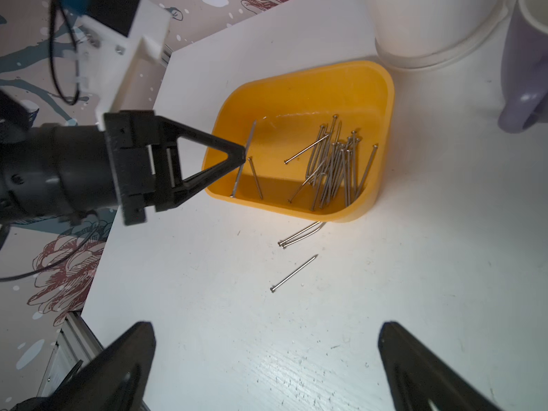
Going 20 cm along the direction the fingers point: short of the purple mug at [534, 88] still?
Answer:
Nope
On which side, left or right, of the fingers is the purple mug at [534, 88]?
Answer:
Right
